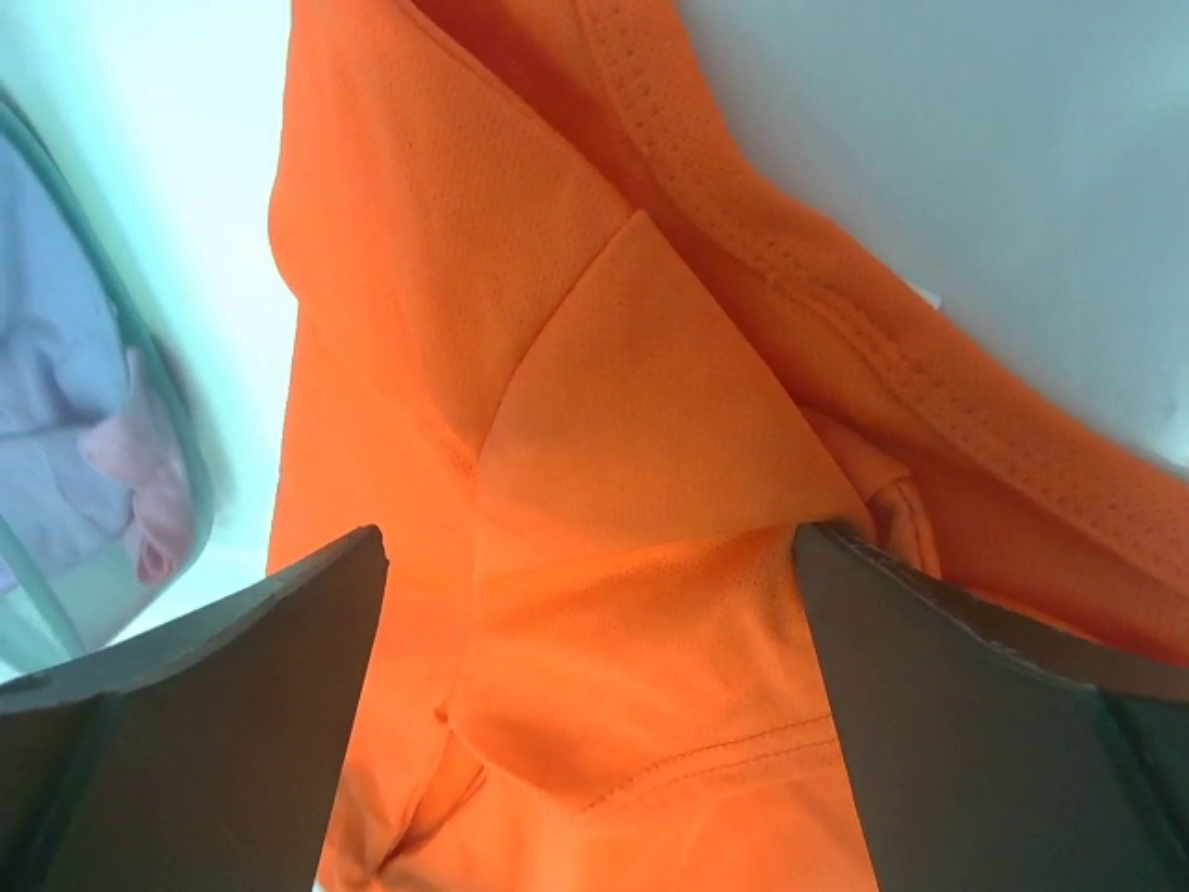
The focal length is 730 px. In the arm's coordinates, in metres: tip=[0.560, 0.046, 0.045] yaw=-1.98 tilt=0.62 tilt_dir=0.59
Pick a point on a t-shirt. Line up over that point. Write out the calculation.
T-shirt: at (591, 363)
Spot straight below the gripper: (605, 527)
Gap right in the image ≈ -0.006 m
Gap up in the image ≈ 0.034 m
Image right, in the arm's axes = (cos(yaw), sin(yaw)) = (cos(-1.98), sin(-1.98)) = (-0.398, -0.917)
Image up, in the arm's axes = (-sin(yaw), cos(yaw)) = (0.917, -0.398)
Move = gap right * image right + gap up * image up = -0.006 * (-0.398, -0.917) + 0.034 * (0.917, -0.398) = (0.034, -0.008) m
Goal = tip + move = (0.560, 0.046) + (0.034, -0.008) = (0.594, 0.038) m
Distance to move = sqrt(0.034^2 + (-0.008)^2) = 0.035 m
Lined up before moving (within 0.02 m)? 0.035 >= 0.02, so no
